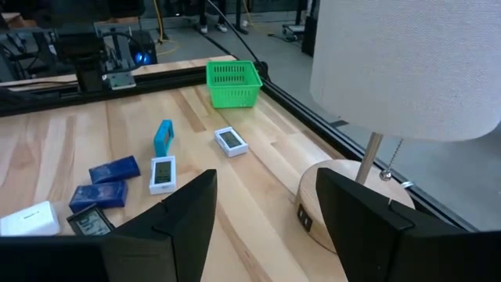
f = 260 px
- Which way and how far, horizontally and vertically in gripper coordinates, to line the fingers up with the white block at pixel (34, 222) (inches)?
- Left by 9.7 inches, down by 4.9 inches.
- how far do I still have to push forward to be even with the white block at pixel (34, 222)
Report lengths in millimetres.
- 130 millimetres.
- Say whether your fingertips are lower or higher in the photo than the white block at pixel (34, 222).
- Higher.
